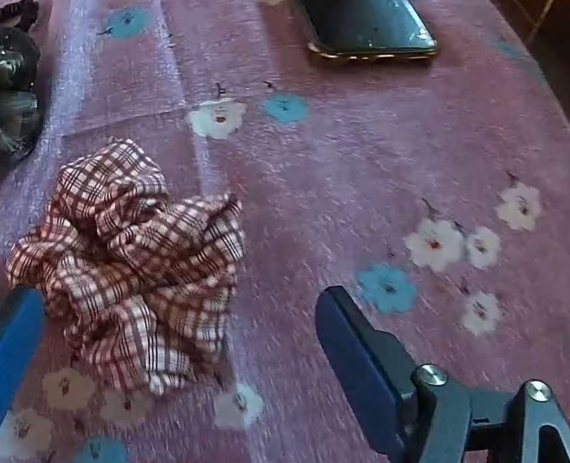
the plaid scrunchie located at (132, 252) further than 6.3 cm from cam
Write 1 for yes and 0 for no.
1

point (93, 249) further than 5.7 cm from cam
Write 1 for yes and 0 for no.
1

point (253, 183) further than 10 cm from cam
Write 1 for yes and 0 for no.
1

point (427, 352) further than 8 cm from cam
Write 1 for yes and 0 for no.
1

